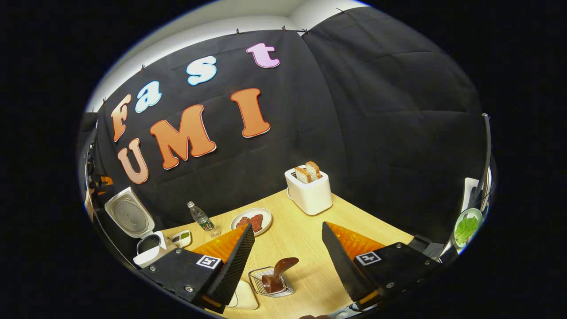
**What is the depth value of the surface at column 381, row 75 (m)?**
0.455

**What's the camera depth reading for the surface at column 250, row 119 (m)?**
0.683

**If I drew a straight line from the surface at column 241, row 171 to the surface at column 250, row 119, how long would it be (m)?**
0.312

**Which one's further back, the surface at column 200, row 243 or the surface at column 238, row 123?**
surface at column 238, row 123

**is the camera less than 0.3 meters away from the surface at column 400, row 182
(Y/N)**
N

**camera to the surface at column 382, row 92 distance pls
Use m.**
0.502

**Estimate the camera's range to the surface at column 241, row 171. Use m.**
0.721

